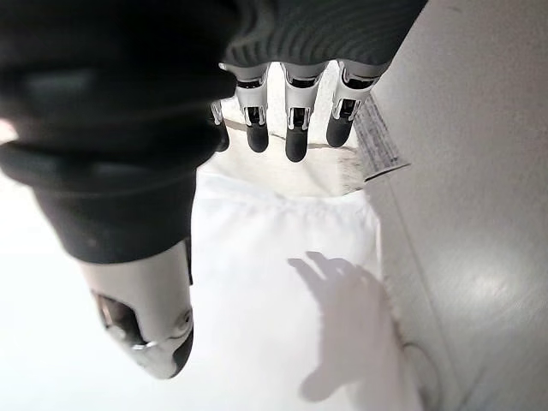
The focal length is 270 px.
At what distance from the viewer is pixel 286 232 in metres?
0.365

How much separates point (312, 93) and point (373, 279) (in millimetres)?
251

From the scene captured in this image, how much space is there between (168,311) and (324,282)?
0.910 feet

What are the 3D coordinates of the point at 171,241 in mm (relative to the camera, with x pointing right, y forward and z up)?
(-23, 70, -6)

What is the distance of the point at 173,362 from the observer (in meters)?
0.093

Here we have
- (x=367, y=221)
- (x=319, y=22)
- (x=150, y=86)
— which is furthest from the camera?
(x=367, y=221)

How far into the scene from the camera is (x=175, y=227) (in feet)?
0.225

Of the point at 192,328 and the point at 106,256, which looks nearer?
the point at 106,256

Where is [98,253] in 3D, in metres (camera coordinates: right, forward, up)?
(-0.038, 0.064, -0.008)

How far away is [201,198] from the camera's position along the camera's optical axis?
385 millimetres

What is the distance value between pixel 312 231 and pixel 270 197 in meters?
0.079

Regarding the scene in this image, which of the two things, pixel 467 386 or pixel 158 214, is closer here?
pixel 158 214

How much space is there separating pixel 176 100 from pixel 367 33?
0.059 metres

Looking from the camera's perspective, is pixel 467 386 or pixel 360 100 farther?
pixel 467 386

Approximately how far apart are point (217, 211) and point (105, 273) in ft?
1.027

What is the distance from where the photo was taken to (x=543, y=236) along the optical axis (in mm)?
269

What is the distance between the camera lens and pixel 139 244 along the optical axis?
0.065m

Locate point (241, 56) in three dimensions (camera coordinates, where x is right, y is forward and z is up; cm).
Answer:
(-0.6, 8.7, 5.2)

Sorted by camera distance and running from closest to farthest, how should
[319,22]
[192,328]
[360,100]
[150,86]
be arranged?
1. [150,86]
2. [319,22]
3. [192,328]
4. [360,100]

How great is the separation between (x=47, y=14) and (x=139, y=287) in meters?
0.058

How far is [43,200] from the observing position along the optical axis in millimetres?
56

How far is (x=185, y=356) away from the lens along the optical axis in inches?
3.83

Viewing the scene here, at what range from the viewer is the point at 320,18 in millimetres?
67
